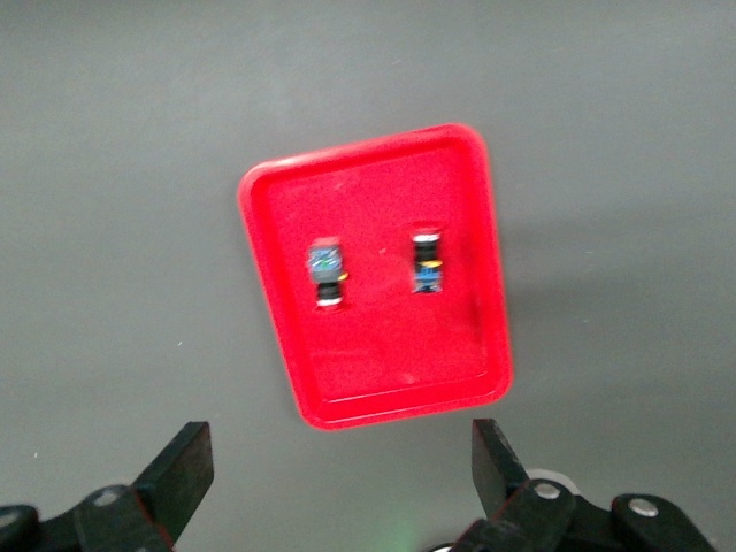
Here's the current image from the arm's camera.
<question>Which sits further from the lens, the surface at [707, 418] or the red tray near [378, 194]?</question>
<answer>surface at [707, 418]</answer>
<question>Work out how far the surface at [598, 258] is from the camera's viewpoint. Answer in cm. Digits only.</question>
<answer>52.2</answer>
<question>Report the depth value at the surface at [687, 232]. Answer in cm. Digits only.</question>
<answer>51.2</answer>
